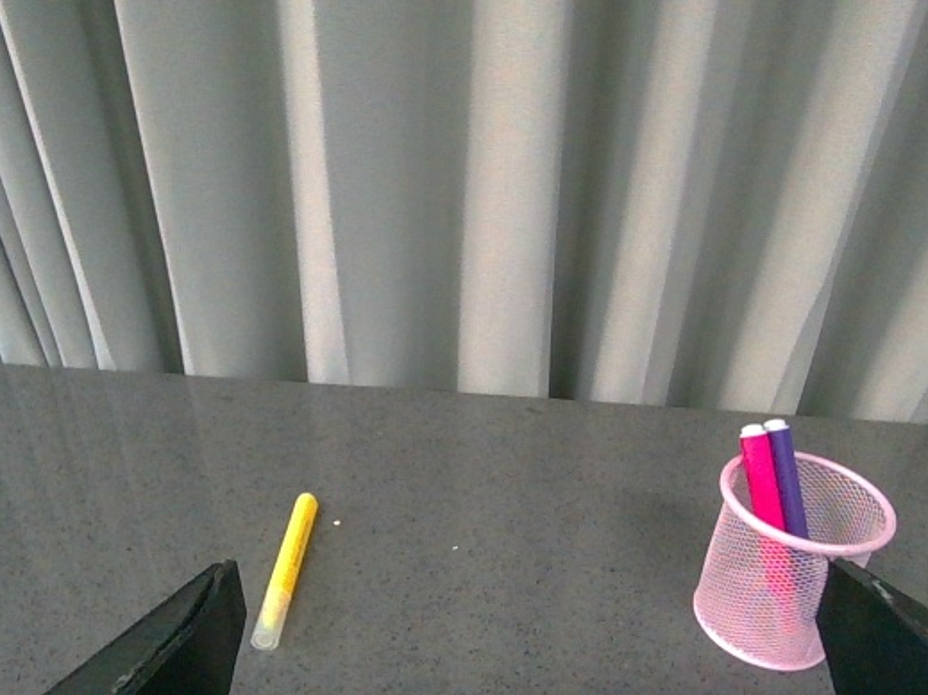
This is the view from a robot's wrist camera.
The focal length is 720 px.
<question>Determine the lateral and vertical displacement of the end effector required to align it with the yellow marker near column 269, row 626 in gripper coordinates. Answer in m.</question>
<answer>0.117 m to the left / 0.230 m down</answer>
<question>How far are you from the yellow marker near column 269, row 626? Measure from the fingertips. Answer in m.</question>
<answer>0.342 m</answer>
